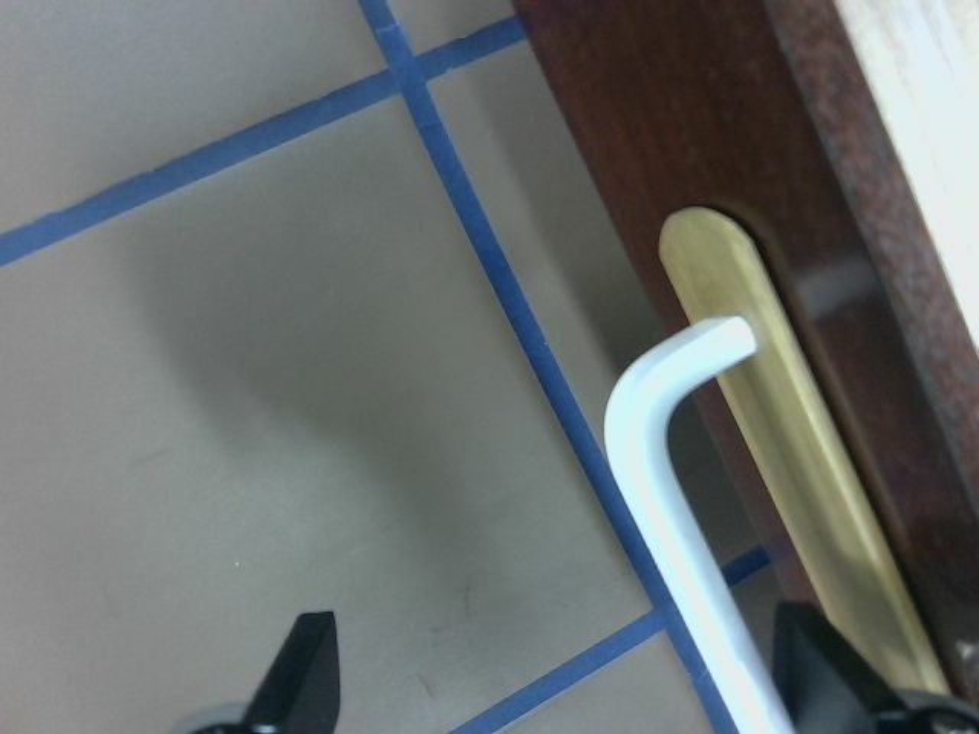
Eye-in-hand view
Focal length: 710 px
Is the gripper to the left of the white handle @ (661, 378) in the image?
yes
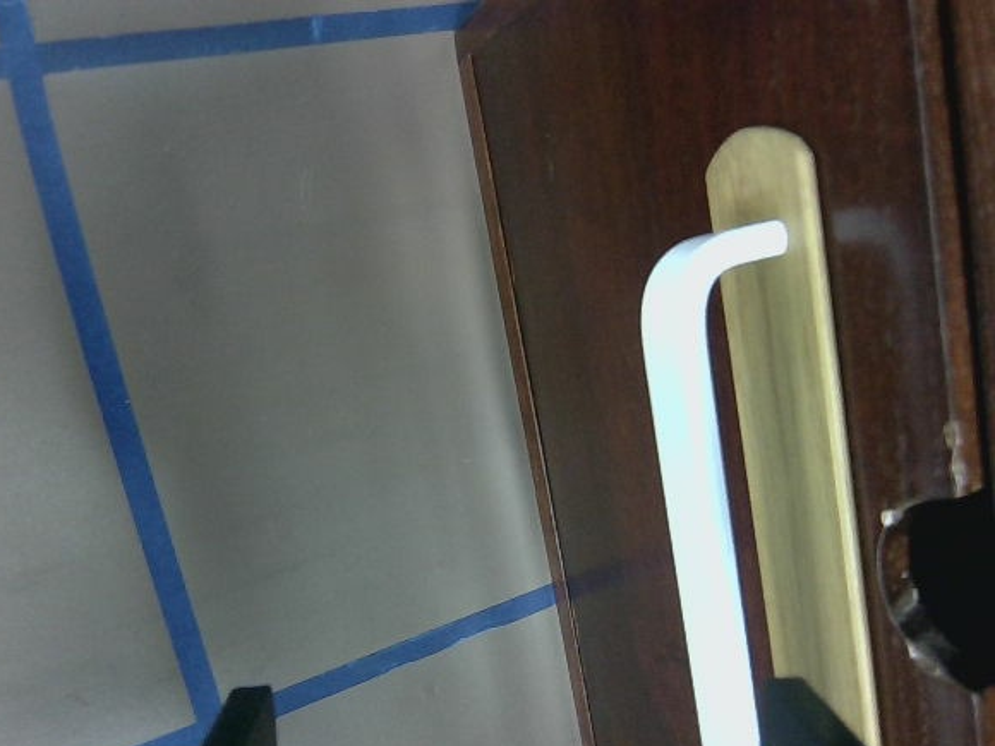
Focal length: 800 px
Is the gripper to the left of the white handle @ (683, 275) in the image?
yes
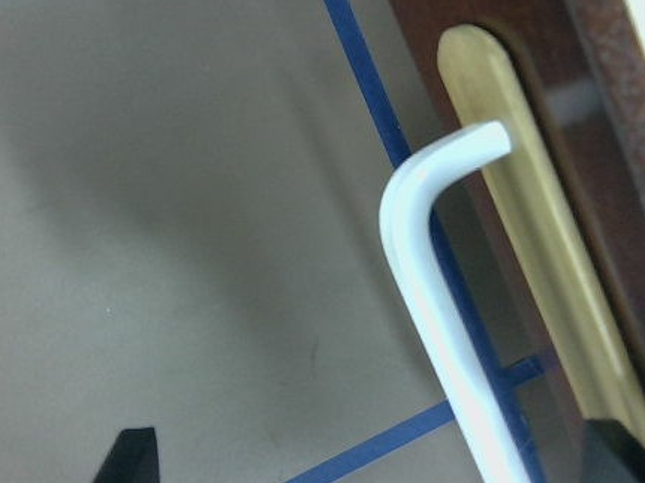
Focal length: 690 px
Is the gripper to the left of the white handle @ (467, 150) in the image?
yes
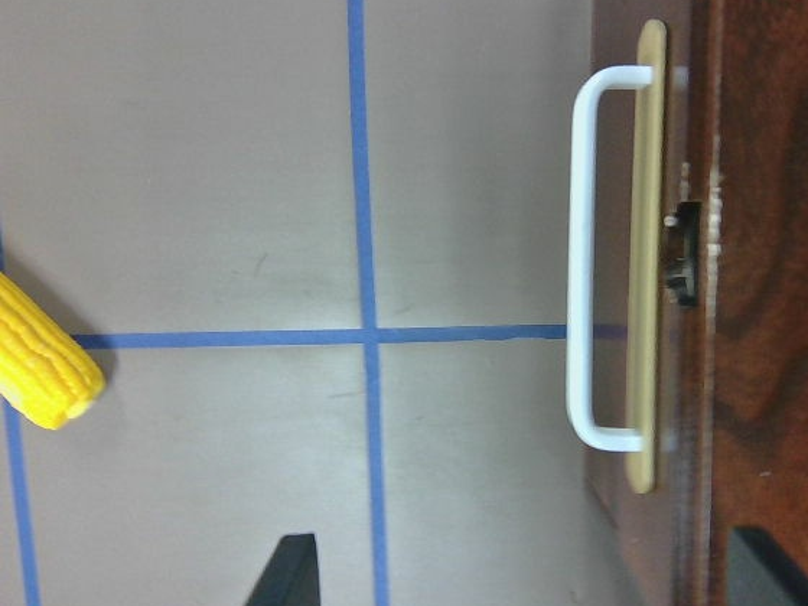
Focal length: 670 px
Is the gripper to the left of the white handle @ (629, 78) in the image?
yes
